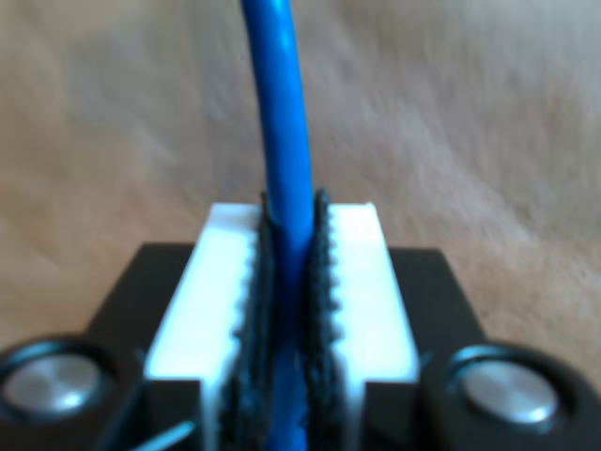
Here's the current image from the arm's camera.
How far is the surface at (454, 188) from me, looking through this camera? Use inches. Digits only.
5.9

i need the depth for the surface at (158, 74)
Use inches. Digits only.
5.6

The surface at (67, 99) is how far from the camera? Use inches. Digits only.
5.7

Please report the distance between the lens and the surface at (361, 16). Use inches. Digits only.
5.3

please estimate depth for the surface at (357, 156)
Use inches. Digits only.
5.8

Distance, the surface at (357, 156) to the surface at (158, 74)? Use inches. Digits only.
2.1

